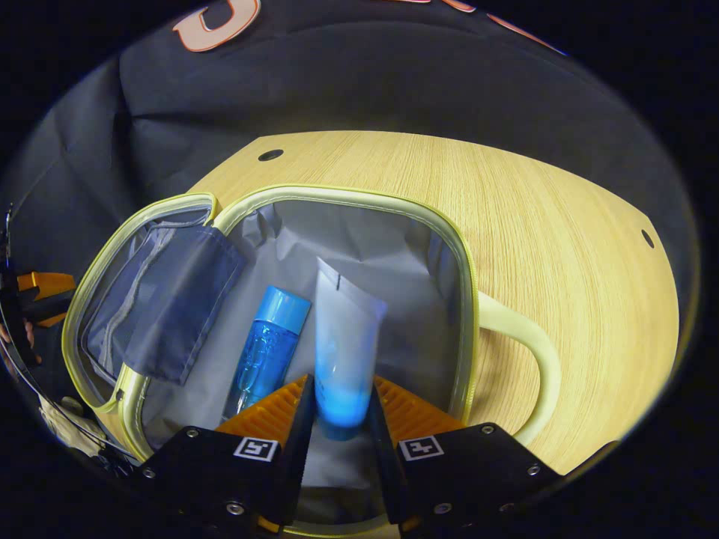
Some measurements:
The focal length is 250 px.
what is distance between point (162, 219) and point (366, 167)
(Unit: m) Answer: It comes to 0.320 m.
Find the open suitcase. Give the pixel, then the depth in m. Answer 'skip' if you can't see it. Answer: (380, 247), 0.212 m
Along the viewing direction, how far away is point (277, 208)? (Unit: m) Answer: About 0.214 m.
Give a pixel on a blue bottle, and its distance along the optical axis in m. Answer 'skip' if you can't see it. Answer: (269, 344), 0.157 m
